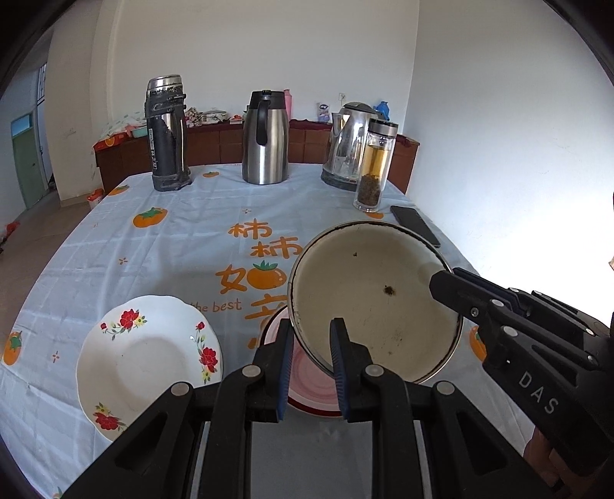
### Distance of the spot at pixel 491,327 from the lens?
Looks like 3.0in.

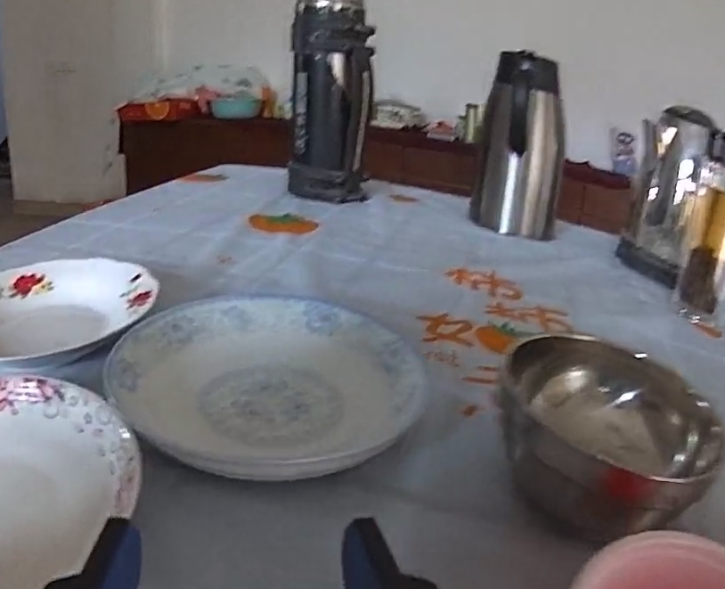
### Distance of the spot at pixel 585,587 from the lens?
Looks like 5.8in.

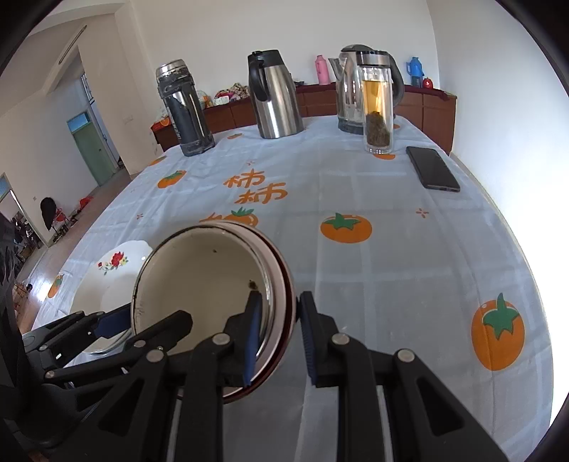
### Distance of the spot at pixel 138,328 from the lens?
Looks like 4.8in.

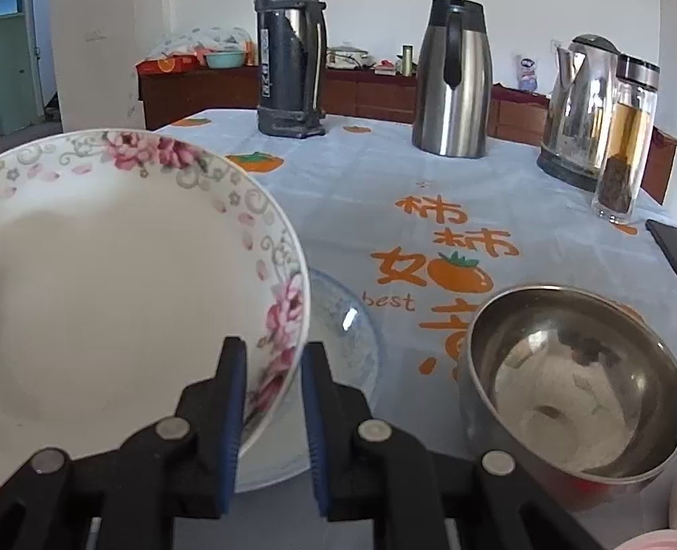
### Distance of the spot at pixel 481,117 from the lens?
Looks like 23.9in.

